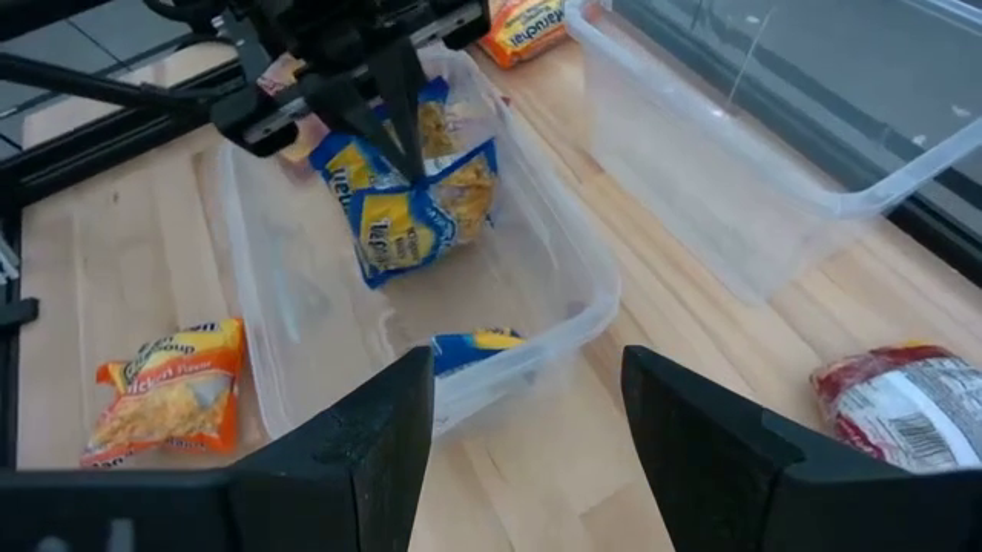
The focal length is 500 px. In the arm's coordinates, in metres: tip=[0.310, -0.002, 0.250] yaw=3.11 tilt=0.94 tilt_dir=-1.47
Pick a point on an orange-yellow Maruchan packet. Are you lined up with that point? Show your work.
Orange-yellow Maruchan packet: at (172, 408)
Where the gripper would land, going straight down: (571, 520)
Gap right in the image ≈ -0.281 m
Gap up in the image ≈ 0.072 m
Image right, in the arm's axes = (cos(yaw), sin(yaw)) = (cos(3.11), sin(3.11)) = (-1.000, 0.032)
Image up, in the arm's axes = (-sin(yaw), cos(yaw)) = (-0.032, -1.000)
Move = gap right × image right + gap up × image up = -0.281 × (-1.000, 0.032) + 0.072 × (-0.032, -1.000) = (0.279, -0.081) m
Target = tip + move = (0.310, -0.002) + (0.279, -0.081) = (0.589, -0.083) m
Distance to move = √(0.279² + (-0.081)²) = 0.291 m
Lined up (within 0.02 m)? 0.291 ≥ 0.02, so no
